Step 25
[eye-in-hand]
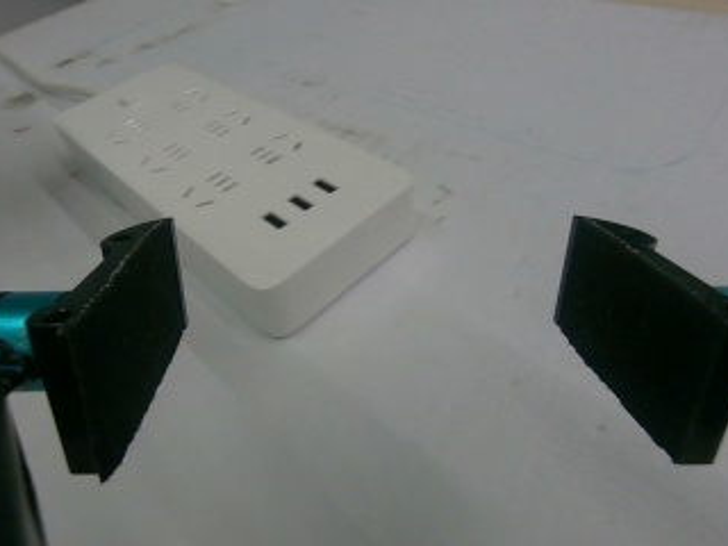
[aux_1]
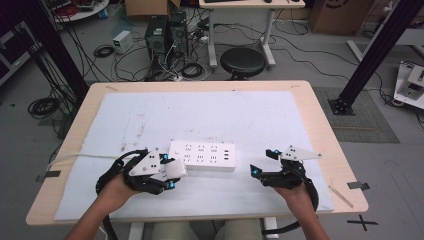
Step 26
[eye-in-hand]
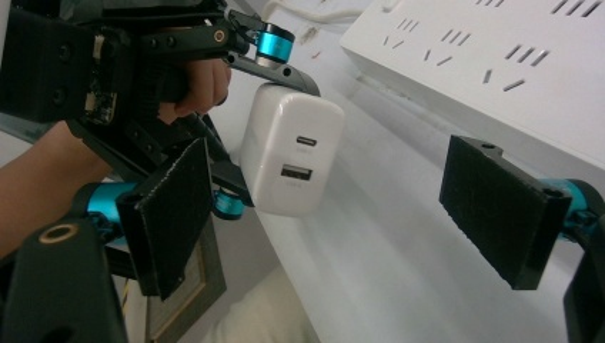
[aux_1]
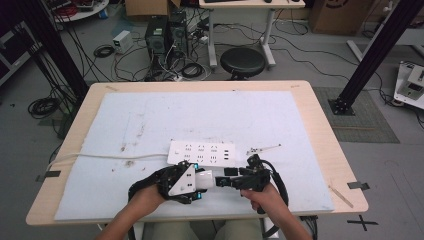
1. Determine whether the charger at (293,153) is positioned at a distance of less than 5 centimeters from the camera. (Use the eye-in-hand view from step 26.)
nope
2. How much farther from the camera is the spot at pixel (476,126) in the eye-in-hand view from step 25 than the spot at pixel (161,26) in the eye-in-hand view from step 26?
13.4 centimeters
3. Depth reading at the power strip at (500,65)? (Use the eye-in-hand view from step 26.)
13.8 centimeters
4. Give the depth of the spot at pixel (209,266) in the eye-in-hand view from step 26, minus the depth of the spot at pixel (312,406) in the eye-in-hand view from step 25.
128.5 centimeters
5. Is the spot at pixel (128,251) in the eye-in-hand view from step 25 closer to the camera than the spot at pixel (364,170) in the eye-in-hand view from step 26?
yep
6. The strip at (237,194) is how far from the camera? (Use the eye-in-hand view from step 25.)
21.2 centimeters
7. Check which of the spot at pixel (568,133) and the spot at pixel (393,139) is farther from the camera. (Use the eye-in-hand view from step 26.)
the spot at pixel (393,139)
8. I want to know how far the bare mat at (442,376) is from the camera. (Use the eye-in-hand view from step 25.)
17.8 centimeters
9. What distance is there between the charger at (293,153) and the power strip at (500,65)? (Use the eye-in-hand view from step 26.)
10.4 centimeters
